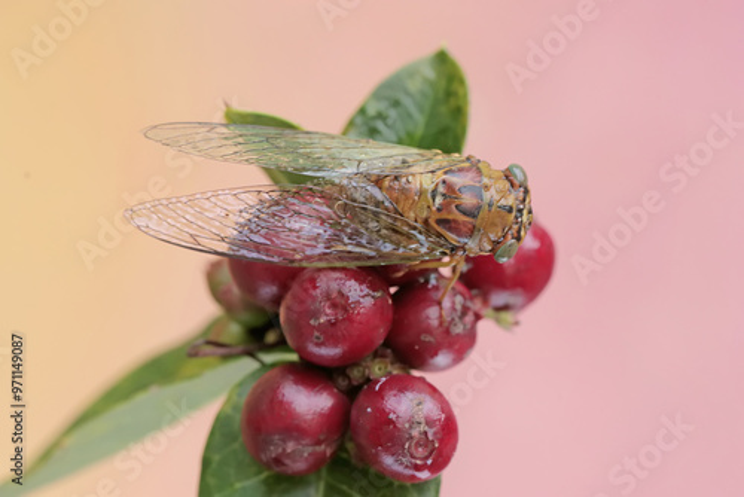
Question: Give me the depth of the evening cicada near (341, 201). Report lengths in m. A rough figure will do. Number only.
Answer: 0.15

Question: Can you tell how far the ripe red fruit near (337, 314) is from the camera, in m? A rough figure will do. Number only.
Answer: 0.14

Question: What distance separates the ripe red fruit near (337, 314) from the berry cluster near (371, 357), in m? A rough figure will do. Number only.
Answer: 0.01

